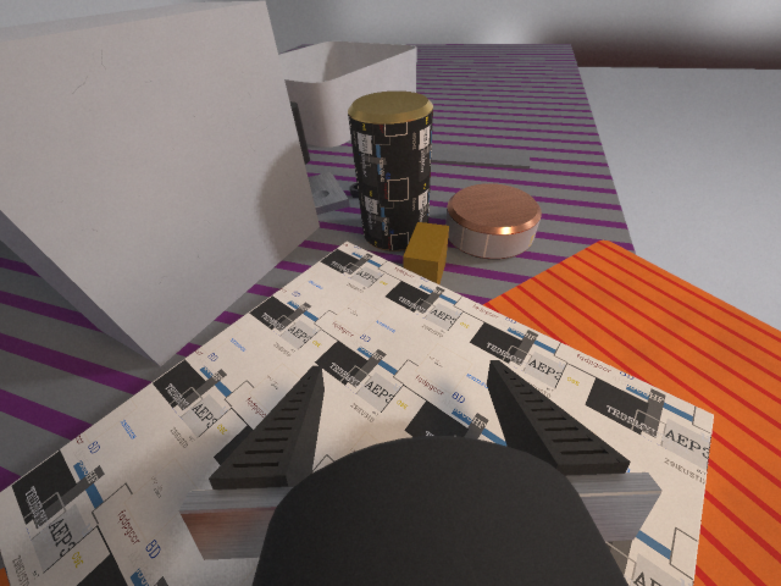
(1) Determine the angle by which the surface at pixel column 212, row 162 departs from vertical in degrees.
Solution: 0 deg.
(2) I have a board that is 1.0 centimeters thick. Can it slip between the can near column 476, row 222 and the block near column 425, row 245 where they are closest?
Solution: Yep.
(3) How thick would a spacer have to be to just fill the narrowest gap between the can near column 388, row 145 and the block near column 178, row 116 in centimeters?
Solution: 5.1 centimeters.
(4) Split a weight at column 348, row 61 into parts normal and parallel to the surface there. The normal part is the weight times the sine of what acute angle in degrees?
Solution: 0 deg.
